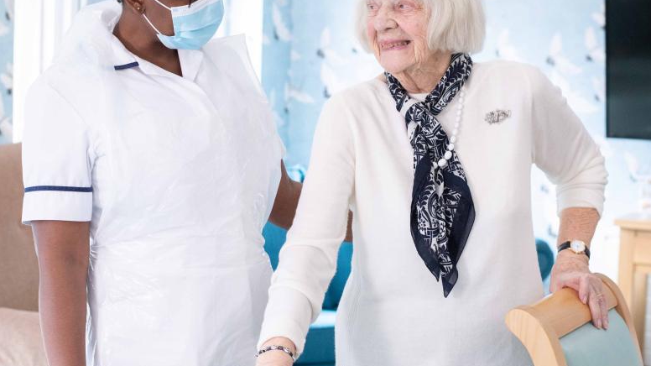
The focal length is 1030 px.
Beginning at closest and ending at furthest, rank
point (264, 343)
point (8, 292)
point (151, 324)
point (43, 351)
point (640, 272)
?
point (264, 343)
point (151, 324)
point (43, 351)
point (8, 292)
point (640, 272)

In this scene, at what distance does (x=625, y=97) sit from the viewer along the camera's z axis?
170 inches

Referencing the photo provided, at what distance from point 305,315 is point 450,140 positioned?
0.34 metres

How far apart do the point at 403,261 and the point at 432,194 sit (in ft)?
0.34

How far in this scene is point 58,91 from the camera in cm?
149

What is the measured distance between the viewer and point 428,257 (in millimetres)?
1426

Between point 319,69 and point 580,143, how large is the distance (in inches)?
136

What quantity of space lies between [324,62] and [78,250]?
3663 millimetres

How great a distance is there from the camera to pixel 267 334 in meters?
1.31

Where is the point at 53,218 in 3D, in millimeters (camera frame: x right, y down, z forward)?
(-386, 51, 1447)

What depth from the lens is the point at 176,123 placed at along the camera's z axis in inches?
61.0

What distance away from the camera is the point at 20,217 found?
122 inches

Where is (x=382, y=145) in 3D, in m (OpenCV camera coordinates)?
(0.08, -0.05, 1.50)

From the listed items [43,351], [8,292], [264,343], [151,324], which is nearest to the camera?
[264,343]

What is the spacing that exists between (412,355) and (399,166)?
0.88 feet

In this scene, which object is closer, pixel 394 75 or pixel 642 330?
pixel 394 75

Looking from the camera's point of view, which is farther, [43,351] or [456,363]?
[43,351]

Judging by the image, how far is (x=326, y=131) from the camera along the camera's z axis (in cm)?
150

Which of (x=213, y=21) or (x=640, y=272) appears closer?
(x=213, y=21)

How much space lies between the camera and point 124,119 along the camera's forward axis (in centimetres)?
151

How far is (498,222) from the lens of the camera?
1.47 meters

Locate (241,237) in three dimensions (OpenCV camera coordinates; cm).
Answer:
(-13, 8, 160)

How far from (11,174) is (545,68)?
2.45 meters
